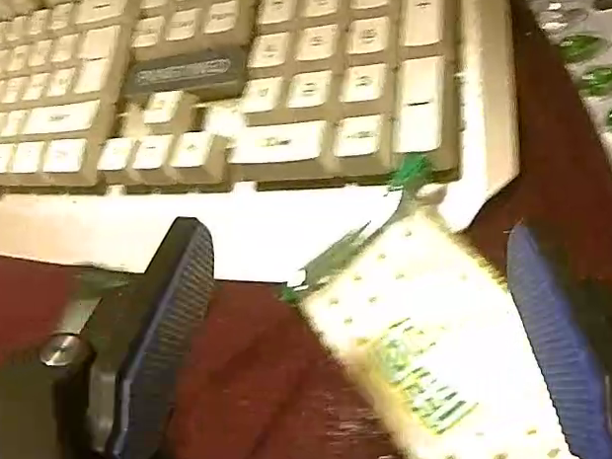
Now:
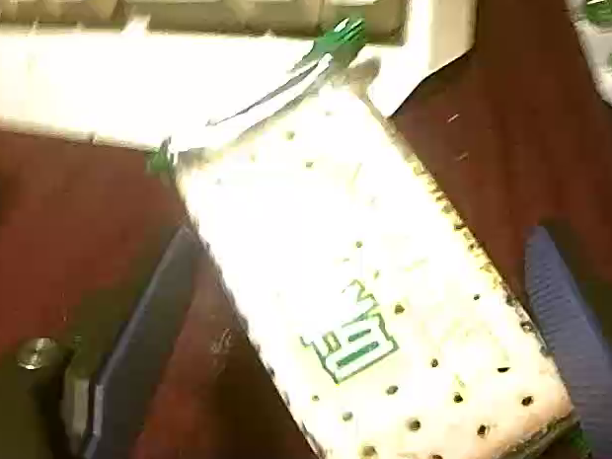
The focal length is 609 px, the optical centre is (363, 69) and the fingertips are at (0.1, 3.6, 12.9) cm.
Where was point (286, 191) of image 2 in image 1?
[385, 299]
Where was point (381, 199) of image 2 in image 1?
[457, 294]
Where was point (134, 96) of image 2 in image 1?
[251, 241]
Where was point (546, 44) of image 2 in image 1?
[578, 158]
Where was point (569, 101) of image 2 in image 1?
[601, 204]
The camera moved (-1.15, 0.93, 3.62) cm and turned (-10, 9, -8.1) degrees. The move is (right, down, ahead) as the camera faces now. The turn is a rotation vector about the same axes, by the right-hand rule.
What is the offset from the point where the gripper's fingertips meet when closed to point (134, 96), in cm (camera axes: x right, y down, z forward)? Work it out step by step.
Same point in image 1: (251, 241)
Lens distortion: too large to triangulate
Depth by eye ≈ 16.2 cm
Right of the camera ≈ -6.4 cm
Down from the camera ≈ 0.8 cm
From the fingertips = (right, down, depth) - fingertips = (-6.4, 0.8, 16.2) - (0.1, 3.6, 12.9) = (-6.5, -2.8, 3.3) cm
If I closed now, would that point be between the fingertips? no
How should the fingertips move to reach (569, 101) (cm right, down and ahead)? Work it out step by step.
Same point in image 1: (601, 204)
Lens distortion: too large to triangulate
Depth by eye ≈ 13.9 cm
Right of the camera ≈ 4.9 cm
Down from the camera ≈ 0.8 cm
From the fingertips = (right, down, depth) - fingertips = (4.9, 0.8, 13.9) - (0.1, 3.6, 12.9) = (4.8, -2.8, 1.0) cm
If I closed now, would that point be between the fingertips? no
